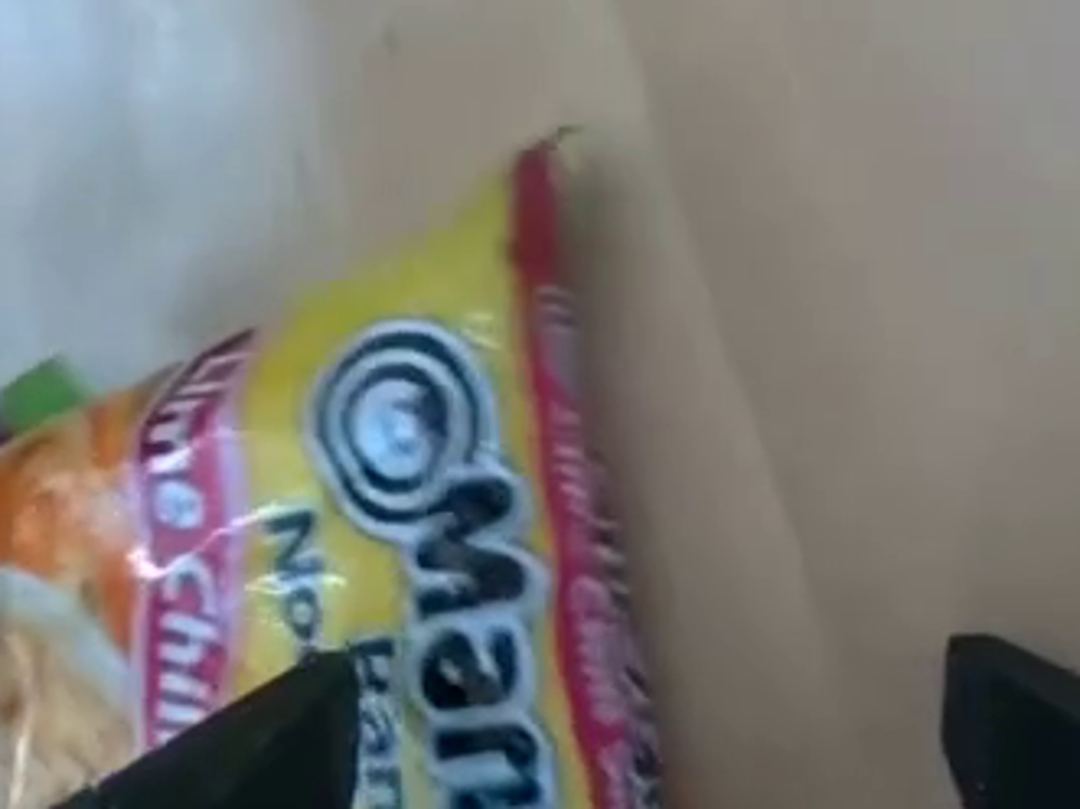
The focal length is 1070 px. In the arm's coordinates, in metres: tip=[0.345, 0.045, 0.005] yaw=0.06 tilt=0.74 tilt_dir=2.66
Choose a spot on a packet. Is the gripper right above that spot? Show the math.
Packet: pixel (396, 660)
Where the gripper would land: (654, 705)
Error right in the picture ≈ -0.025 m
Error up in the picture ≈ 0.004 m
Picture right, in the arm's axes = (cos(yaw), sin(yaw)) = (cos(0.06), sin(0.06)) = (0.998, 0.060)
Picture up, in the arm's axes = (-sin(yaw), cos(yaw)) = (-0.060, 0.998)
Move = error right × picture right + error up × picture up = -0.025 × (0.998, 0.060) + 0.004 × (-0.060, 0.998) = (-0.025, 0.002) m
Target = tip + move = (0.345, 0.045) + (-0.025, 0.002) = (0.320, 0.047) m
Distance to move = √((-0.025)² + 0.002²) = 0.025 m
Lined up (within 0.02 m)? 0.025 ≥ 0.02, so no
